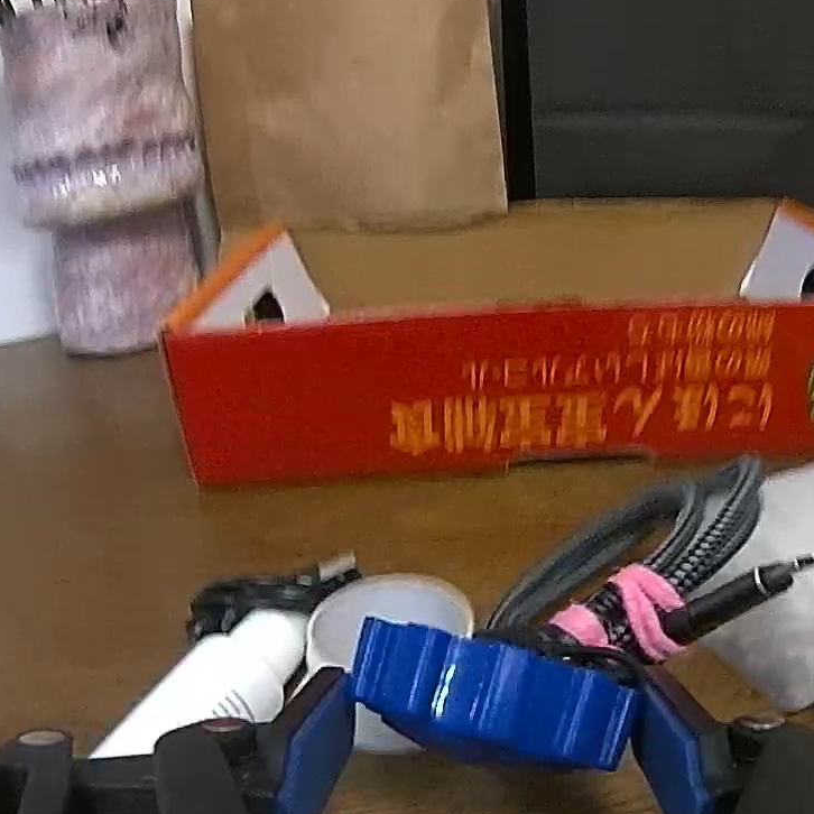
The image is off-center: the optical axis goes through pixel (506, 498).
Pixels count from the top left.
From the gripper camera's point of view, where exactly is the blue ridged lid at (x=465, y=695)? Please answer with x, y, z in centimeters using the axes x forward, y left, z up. (12.8, 0.5, -3.4)
